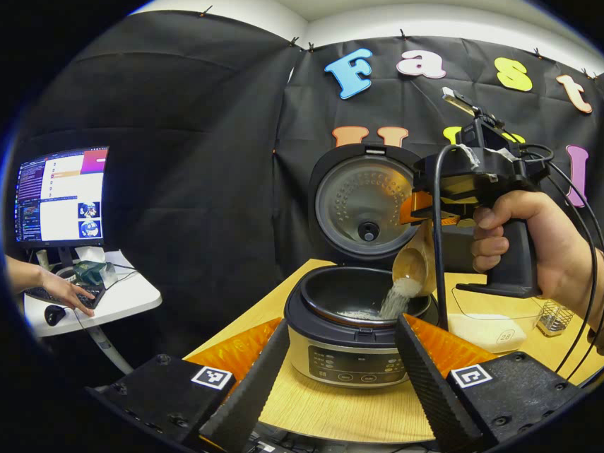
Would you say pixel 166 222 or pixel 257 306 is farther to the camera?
pixel 166 222

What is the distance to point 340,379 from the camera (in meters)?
0.21

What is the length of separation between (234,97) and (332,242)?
33.08 inches

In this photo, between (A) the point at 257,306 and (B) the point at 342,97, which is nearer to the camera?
(A) the point at 257,306

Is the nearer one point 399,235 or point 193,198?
point 399,235

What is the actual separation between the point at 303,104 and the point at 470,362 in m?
1.16

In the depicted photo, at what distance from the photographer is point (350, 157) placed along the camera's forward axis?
0.33 m

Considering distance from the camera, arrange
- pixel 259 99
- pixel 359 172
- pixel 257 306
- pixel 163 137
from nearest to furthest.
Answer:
pixel 359 172 → pixel 257 306 → pixel 163 137 → pixel 259 99

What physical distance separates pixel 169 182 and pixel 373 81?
0.98 m

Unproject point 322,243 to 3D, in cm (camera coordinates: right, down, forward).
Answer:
(3.7, 3.5, 40.9)

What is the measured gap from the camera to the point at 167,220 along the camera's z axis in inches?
29.44

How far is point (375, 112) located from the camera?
32.12 inches

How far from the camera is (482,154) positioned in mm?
115

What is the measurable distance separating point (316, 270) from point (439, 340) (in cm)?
28.4

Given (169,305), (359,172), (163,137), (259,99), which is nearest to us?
(359,172)

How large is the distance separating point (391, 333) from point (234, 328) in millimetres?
313

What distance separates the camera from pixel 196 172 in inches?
30.76

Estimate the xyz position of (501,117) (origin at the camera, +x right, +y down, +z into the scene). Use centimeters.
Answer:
(71.3, -48.3, 49.7)

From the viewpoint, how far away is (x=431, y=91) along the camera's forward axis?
0.65 meters

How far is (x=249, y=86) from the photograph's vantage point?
81.7 centimetres

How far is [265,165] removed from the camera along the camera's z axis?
3.166ft

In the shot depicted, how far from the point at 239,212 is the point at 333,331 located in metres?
0.78

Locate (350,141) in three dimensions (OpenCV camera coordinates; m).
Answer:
(0.192, -0.406, 0.869)
